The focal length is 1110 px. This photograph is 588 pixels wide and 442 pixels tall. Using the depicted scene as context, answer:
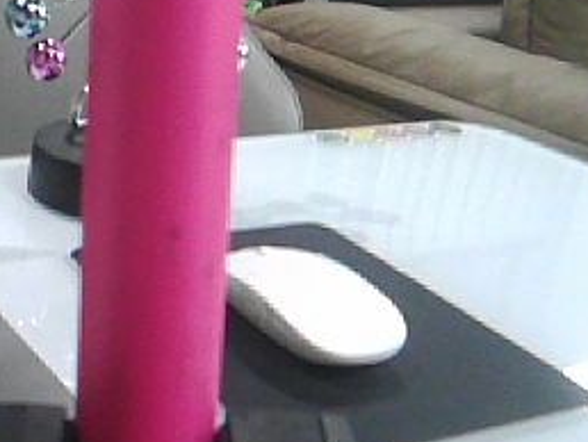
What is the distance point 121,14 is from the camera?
9.6 centimetres

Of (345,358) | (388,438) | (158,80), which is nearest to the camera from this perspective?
(158,80)

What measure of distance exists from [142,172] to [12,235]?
0.50m

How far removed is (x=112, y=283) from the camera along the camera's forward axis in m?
0.10

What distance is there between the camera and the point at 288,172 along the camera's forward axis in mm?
749

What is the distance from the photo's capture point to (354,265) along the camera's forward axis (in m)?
0.61

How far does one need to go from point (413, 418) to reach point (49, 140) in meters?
0.29

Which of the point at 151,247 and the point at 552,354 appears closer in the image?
the point at 151,247

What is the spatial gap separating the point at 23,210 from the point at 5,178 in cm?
5.0

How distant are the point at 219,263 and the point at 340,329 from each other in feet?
1.28

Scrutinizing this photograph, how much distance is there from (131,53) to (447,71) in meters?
1.42

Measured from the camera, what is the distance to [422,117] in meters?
1.48

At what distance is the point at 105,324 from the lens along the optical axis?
10.2cm

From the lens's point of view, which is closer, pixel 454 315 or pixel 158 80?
pixel 158 80

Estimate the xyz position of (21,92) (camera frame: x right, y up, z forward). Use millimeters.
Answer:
(-216, 103, 873)

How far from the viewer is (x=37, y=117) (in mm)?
873

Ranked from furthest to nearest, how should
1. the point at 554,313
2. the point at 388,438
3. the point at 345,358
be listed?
the point at 554,313 → the point at 345,358 → the point at 388,438

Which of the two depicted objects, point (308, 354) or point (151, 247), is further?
point (308, 354)

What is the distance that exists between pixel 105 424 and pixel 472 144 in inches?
31.12

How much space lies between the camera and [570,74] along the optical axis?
1425 millimetres

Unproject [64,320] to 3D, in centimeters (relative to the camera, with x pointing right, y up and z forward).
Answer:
(-10.4, -4.5, 50.0)

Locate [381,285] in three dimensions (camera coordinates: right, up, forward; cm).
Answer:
(4.5, -3.4, 59.2)

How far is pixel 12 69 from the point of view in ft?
2.87
